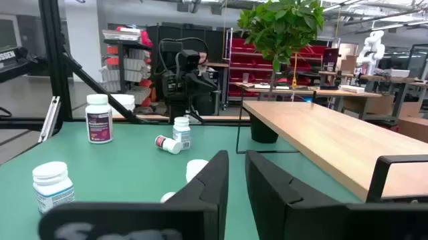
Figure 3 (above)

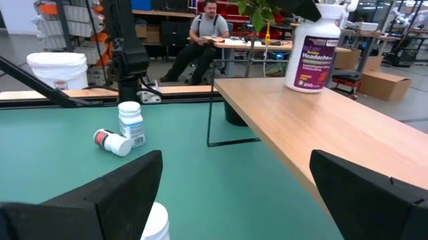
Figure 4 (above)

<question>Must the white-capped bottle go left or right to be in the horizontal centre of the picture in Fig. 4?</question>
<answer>right</answer>
